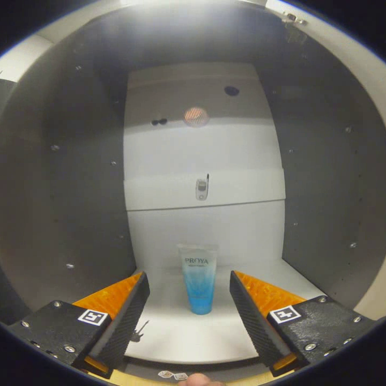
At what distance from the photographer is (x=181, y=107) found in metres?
0.363

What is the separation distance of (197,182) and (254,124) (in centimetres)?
20.0

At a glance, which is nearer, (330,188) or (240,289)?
(240,289)

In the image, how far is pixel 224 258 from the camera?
0.354 metres

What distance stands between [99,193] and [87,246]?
0.100 metres

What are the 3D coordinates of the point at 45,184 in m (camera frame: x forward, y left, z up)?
(0.141, 0.159, 0.013)

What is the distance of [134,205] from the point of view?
0.355 metres

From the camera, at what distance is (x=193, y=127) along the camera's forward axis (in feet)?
1.177

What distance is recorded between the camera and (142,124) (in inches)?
14.32

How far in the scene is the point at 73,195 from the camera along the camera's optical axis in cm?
19.1

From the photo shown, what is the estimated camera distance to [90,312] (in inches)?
2.38

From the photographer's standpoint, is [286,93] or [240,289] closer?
[240,289]

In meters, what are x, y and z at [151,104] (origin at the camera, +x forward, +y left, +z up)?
(0.366, 0.099, 0.247)

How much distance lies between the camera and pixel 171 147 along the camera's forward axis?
0.357m

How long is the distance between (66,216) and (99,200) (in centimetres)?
8.4

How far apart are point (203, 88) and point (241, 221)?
14.62 inches

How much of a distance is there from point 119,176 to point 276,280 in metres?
0.387

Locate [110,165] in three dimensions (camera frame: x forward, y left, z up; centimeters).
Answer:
(30.3, 15.4, 6.0)

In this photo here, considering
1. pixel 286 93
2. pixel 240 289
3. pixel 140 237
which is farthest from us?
pixel 140 237

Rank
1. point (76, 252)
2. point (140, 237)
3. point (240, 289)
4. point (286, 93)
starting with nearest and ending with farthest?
point (240, 289) → point (76, 252) → point (286, 93) → point (140, 237)

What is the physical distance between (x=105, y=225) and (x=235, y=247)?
0.264m

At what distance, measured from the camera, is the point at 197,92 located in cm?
36.4

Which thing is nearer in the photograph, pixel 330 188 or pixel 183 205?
pixel 330 188
